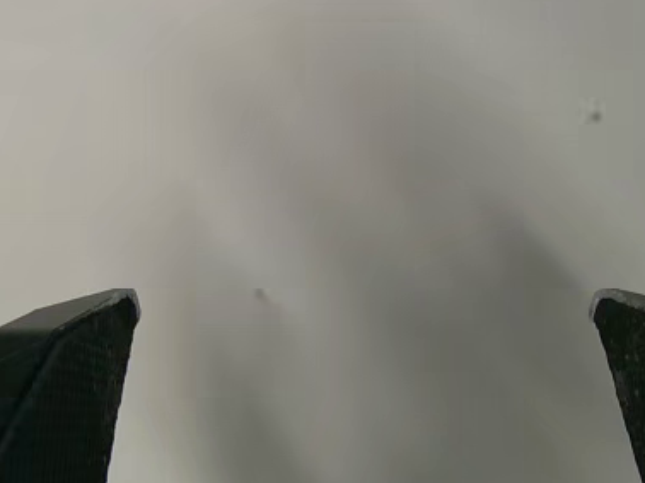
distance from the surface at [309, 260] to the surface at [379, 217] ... 21 mm.
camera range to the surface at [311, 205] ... 167 mm.
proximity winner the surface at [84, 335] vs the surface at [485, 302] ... The surface at [84, 335].
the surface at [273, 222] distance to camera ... 165 mm.
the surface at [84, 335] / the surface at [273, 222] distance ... 89 mm.
